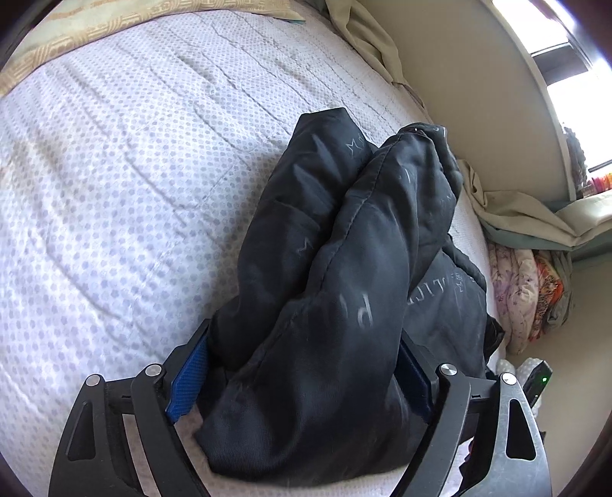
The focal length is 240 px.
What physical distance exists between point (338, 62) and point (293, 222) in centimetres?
43.2

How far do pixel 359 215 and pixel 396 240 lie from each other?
0.069ft

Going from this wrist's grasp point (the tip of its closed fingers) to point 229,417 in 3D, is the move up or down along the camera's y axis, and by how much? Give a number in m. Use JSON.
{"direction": "down", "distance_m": 0.025}

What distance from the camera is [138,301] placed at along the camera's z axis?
0.320ft

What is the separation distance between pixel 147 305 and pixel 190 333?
0.089 ft

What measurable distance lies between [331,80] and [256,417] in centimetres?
40.7

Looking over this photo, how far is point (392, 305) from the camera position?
8.9 centimetres

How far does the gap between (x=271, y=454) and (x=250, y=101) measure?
26.2 cm

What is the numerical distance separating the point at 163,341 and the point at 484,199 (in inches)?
42.12

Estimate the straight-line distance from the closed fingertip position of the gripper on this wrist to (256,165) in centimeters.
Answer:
12.2

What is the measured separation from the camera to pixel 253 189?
0.164m

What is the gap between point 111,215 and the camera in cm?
9.7

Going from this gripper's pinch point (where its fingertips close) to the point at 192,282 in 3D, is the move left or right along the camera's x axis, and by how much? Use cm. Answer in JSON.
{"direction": "left", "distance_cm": 5.8}

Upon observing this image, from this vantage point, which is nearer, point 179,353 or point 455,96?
point 179,353

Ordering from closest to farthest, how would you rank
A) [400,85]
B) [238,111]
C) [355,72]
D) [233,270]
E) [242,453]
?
1. [242,453]
2. [233,270]
3. [238,111]
4. [355,72]
5. [400,85]

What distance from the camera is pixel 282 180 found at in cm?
11.8

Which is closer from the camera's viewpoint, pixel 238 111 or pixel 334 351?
pixel 334 351

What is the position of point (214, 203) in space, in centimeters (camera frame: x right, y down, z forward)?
(-5.4, -3.6, 14.1)

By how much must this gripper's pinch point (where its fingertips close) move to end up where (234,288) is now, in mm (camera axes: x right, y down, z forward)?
(-38, -18, 4)

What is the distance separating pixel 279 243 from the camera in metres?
0.104

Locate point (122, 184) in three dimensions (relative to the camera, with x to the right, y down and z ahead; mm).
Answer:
(-103, -44, 104)

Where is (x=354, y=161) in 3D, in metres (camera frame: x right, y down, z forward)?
(0.033, -0.060, 0.131)

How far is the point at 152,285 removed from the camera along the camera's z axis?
0.105 meters

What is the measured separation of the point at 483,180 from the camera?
0.714 metres

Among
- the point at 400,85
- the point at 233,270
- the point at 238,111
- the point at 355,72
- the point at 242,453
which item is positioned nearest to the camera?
the point at 242,453

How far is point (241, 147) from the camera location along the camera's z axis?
0.169m

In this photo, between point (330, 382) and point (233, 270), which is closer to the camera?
point (330, 382)
